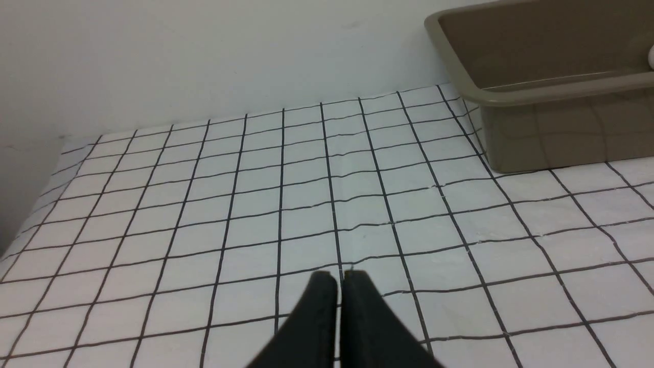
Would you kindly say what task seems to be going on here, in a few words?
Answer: No clear task is visible.
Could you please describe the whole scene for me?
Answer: A white surface with a grid of dark lines fills most of the view, with a plain pale wall behind it. An olive-grey, open-topped bin stands at the upper right, with a small part of something white at the photo's right edge. The dark tips of the gripper point in from the bottom, and the grid surface in front of them is bare.
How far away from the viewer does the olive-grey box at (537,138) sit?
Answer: It's 377 millimetres away.
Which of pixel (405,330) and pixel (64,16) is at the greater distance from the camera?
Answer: The more distant is pixel (64,16).
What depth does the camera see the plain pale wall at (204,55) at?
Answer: 543 millimetres, roughly.
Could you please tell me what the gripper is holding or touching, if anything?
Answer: Nothing visible.
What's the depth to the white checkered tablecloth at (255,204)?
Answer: I'd say 431 millimetres.
